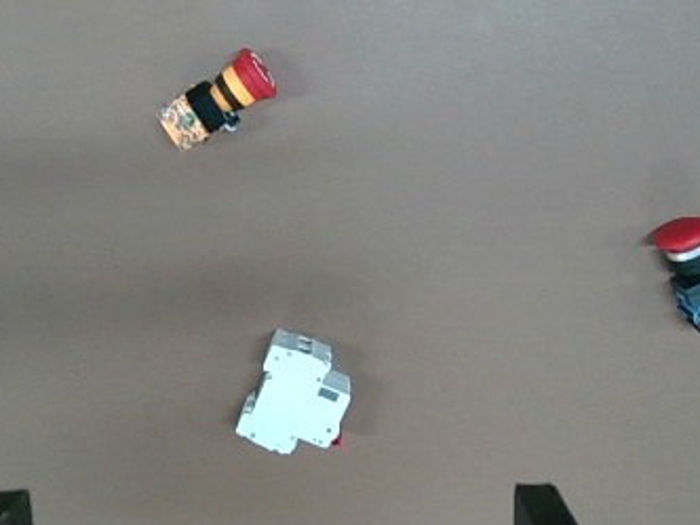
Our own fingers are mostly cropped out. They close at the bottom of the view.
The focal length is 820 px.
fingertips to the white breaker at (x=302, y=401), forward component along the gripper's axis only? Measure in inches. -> About 15.7 in
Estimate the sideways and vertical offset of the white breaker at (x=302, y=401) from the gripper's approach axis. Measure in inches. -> 0.1 in to the left, then 4.9 in down
